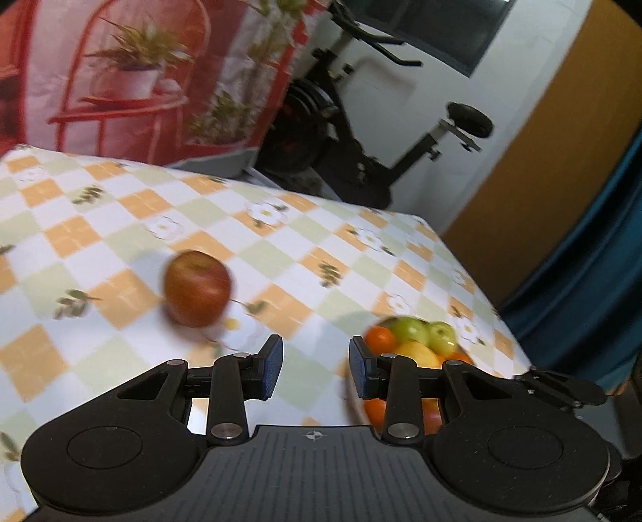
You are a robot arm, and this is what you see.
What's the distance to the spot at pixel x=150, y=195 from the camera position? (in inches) 14
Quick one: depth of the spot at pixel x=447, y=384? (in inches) 3
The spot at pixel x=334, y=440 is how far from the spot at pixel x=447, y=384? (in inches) 2
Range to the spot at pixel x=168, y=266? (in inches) 9
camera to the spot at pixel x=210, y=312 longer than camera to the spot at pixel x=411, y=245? No
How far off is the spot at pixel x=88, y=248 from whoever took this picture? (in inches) 10
